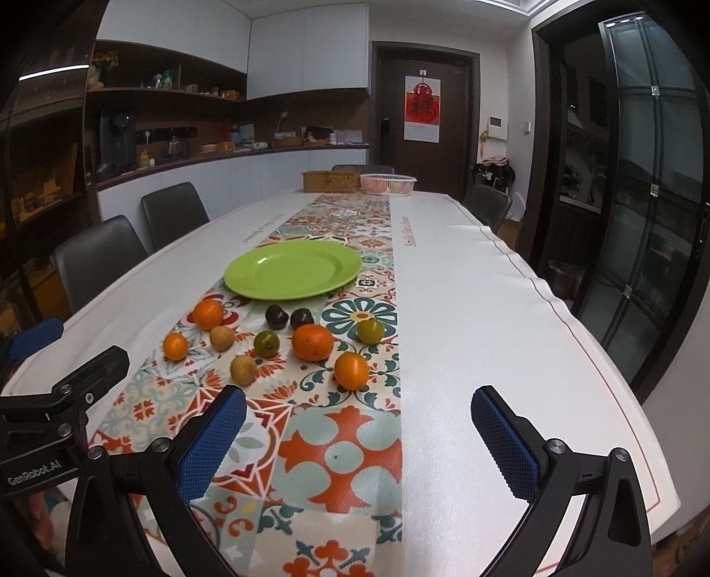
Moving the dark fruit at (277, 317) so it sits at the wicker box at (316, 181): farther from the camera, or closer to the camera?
farther

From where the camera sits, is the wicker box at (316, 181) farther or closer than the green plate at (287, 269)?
farther

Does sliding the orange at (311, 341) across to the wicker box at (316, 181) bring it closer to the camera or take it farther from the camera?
farther

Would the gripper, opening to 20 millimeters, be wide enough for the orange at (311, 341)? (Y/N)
N

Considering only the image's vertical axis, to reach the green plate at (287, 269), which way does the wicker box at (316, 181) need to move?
down

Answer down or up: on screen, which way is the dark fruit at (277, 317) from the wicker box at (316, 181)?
down

